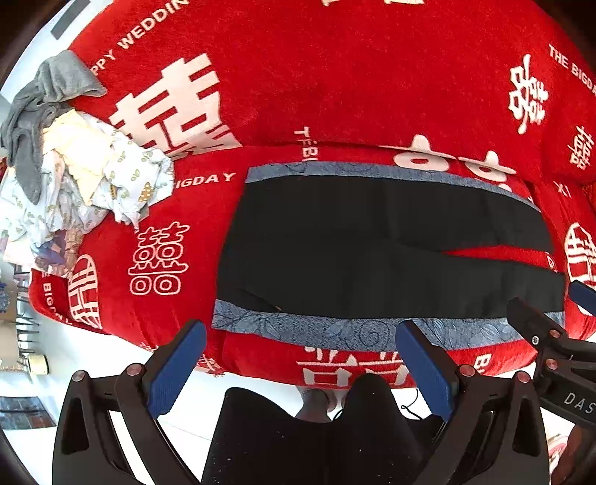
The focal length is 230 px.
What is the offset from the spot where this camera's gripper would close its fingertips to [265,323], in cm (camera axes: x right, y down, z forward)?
(-4.9, 6.8, 19.4)

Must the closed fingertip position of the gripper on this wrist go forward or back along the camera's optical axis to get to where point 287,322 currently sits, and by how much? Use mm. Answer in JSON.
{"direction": "forward", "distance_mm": 189}

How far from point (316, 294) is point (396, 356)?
15.8 centimetres

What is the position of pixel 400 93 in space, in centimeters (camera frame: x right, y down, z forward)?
(17.2, -27.3, 29.8)

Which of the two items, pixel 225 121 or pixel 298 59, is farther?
pixel 225 121

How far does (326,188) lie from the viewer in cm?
39.5

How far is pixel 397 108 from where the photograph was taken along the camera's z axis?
32.3cm

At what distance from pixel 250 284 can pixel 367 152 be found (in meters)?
0.337

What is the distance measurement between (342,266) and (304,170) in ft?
0.658

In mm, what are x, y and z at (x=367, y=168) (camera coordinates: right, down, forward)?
(126, -158, 396)

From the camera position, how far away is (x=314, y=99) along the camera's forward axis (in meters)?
0.344

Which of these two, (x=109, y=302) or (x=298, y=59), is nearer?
(x=298, y=59)

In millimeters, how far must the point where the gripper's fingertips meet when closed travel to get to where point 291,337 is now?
212

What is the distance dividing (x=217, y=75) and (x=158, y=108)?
16.0 centimetres

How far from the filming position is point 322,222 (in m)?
0.372

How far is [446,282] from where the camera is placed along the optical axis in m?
0.297

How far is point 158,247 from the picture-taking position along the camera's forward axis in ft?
1.402

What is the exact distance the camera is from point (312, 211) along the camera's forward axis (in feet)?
1.262

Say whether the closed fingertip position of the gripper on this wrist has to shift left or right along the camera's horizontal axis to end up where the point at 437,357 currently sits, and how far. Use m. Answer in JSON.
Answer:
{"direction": "right", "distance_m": 0.058}

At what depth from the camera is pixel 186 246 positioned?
1.374 feet

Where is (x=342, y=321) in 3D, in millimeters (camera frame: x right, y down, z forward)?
(60, 95, 309)

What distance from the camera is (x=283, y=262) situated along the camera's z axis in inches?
14.00

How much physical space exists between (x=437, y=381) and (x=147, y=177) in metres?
0.584

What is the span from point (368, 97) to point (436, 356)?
1.310 ft
